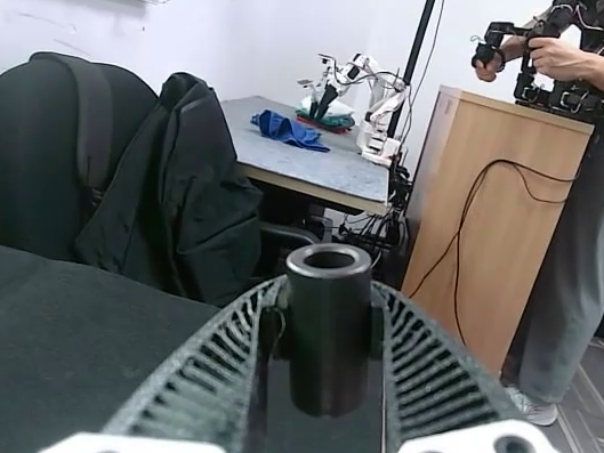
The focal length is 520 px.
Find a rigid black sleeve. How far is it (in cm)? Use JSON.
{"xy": [328, 358], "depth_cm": 12.0}
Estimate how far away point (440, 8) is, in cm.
177.4
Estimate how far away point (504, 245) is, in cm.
108.6
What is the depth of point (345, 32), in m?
1.815
